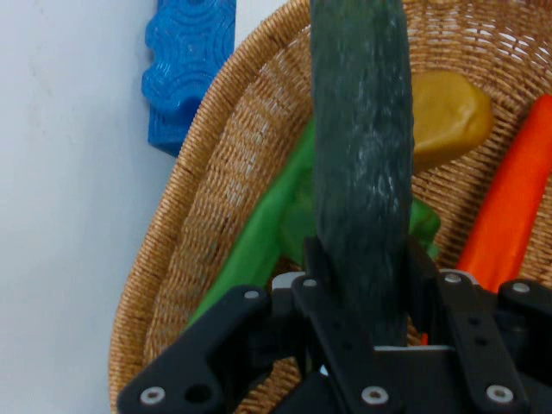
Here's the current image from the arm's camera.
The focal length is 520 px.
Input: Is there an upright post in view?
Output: Nope
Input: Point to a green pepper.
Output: x=268, y=234
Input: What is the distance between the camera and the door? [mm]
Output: I don't see any door in this image.
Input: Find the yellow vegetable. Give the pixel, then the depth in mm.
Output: x=448, y=107, 284 mm
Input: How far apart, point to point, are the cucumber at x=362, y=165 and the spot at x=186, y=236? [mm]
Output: 195 mm
